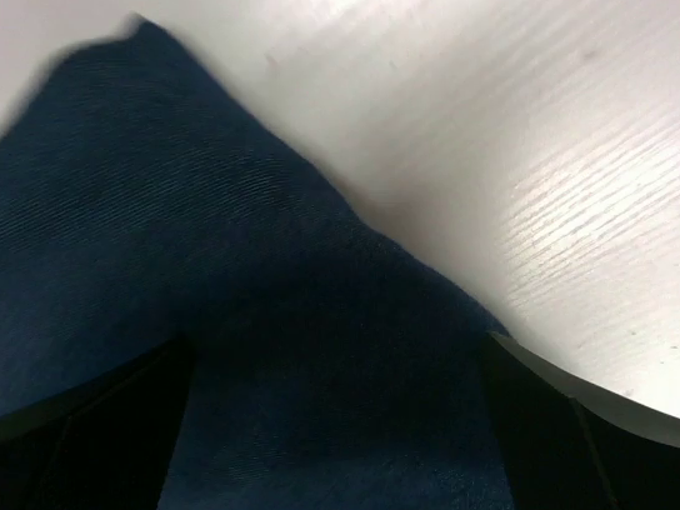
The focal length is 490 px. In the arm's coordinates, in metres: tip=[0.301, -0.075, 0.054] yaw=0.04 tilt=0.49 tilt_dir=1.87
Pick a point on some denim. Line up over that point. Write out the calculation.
Denim: pixel (224, 266)
Spot straight below the gripper: (339, 331)
Offset right in the image ≈ -0.034 m
Offset up in the image ≈ 0.022 m
Image right, in the arm's axes = (cos(yaw), sin(yaw)) = (cos(0.04), sin(0.04)) = (0.999, 0.040)
Image up, in the arm's axes = (-sin(yaw), cos(yaw)) = (-0.040, 0.999)
Move = offset right × image right + offset up × image up = -0.034 × (0.999, 0.040) + 0.022 × (-0.040, 0.999) = (-0.035, 0.021) m
Goal = tip + move = (0.301, -0.075) + (-0.035, 0.021) = (0.266, -0.054) m
Length of the move = √((-0.035)² + 0.021²) = 0.041 m
Lined up to begin with (within 0.02 m)? 0.041 ≥ 0.02, so no
